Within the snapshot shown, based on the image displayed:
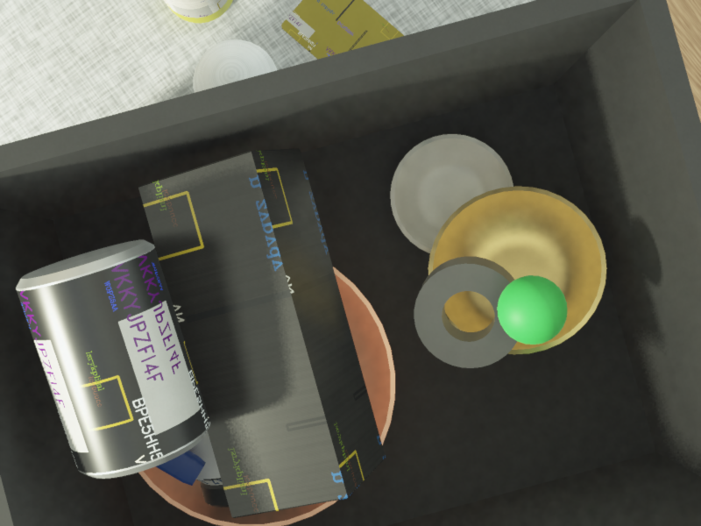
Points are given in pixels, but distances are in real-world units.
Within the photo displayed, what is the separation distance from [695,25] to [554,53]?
1178 mm

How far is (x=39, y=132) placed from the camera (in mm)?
731

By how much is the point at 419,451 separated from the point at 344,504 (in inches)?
2.58

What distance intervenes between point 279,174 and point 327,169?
6.58 inches

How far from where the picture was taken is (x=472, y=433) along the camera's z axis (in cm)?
72.3

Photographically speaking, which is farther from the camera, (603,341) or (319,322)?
(603,341)

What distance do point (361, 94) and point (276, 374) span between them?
163 mm

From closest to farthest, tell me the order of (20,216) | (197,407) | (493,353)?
(197,407)
(493,353)
(20,216)

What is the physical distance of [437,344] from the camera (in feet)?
2.02

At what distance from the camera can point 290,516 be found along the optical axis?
2.193ft

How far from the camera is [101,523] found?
647mm

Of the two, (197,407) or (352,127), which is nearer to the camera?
(197,407)

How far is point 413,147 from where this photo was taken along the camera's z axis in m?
0.73

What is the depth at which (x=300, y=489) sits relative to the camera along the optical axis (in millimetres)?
551

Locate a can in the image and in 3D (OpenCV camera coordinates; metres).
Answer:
[115,358], at (-0.117, 0.048, 0.504)

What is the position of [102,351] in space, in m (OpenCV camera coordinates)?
(-0.123, 0.044, 0.502)

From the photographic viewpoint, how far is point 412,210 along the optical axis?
2.358ft

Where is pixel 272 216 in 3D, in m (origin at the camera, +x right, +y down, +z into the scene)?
(-0.042, -0.025, 0.540)
